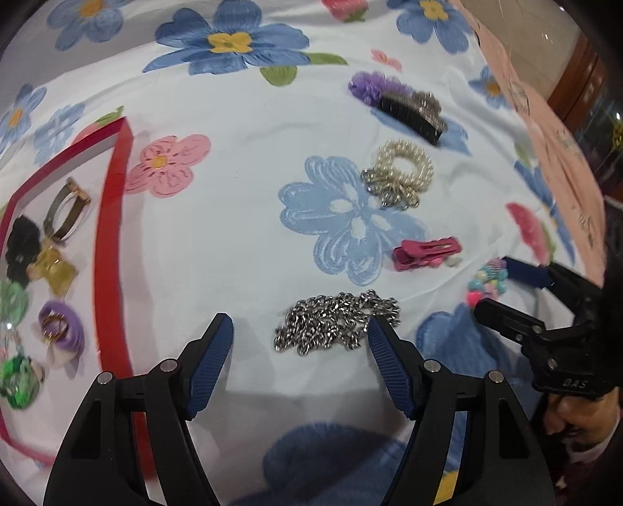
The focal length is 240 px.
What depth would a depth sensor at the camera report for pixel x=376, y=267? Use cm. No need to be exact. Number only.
15
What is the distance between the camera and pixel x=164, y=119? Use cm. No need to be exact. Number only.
19
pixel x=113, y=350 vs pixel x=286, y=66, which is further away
pixel x=286, y=66
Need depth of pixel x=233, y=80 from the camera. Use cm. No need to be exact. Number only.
22
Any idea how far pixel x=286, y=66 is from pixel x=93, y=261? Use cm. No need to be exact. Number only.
32
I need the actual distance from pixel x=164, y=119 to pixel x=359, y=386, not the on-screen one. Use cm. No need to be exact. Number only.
28
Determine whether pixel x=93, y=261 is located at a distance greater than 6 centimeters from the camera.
yes
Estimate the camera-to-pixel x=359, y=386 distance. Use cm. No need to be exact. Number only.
11
